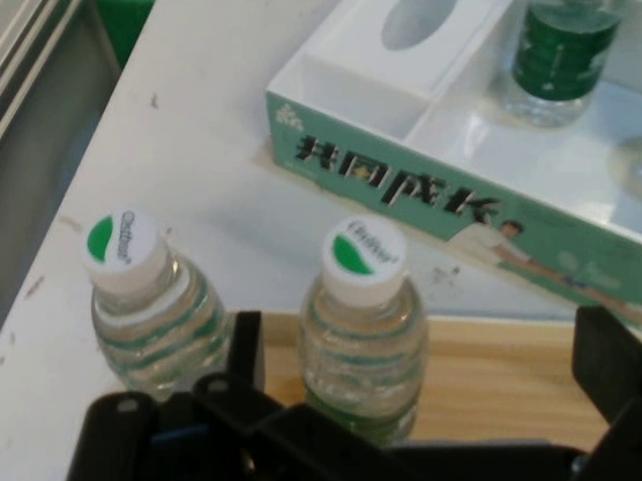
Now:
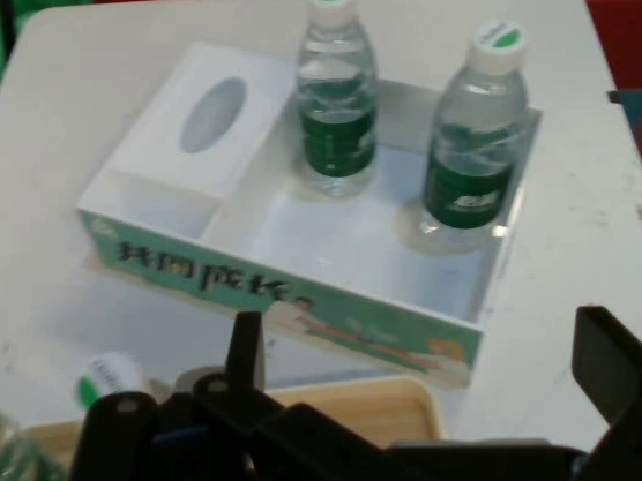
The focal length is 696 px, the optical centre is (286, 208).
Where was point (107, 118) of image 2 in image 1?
[282, 14]
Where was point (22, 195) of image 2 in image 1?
[189, 81]
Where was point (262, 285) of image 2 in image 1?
[465, 202]
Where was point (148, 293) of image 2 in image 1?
[319, 198]
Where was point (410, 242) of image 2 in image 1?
[626, 186]
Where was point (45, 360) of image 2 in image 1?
[207, 249]
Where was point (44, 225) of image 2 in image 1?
[211, 114]
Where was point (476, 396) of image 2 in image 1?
out of view
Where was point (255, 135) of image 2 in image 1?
[469, 39]
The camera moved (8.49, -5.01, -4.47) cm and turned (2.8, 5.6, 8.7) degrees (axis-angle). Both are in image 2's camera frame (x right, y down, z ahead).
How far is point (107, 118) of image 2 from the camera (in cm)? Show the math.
In image 1: (282, 14)
Lens distortion: small
Corrected for the turn = (282, 14) rotated by (-2.8, -5.6, -8.7) degrees = (188, 57)
Disparity in x = 188 - 107 = 81 px
Pixels from centre = 188 - 286 = -98 px
Depth = (focal length * move right - pixels from centre * move ahead) / disparity = (696 * 8.49 - (-98) * (-4.47)) / 81 = (5909.04 - 438.06) / 81 = 5470.98 / 81 = 67.5 cm
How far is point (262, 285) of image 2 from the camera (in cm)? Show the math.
In image 1: (465, 202)
Lens distortion: small
Corrected for the turn = (465, 202) rotated by (-2.8, -5.6, -8.7) degrees = (394, 214)
Disparity in x = 394 - 262 = 132 px
Pixels from centre = 394 - 286 = 108 px
Depth = (focal length * move right - pixels from centre * move ahead) / disparity = (696 * 8.49 - 108 * (-4.47)) / 132 = (5909.04 - (-482.76)) / 132 = 6391.8 / 132 = 48.4 cm
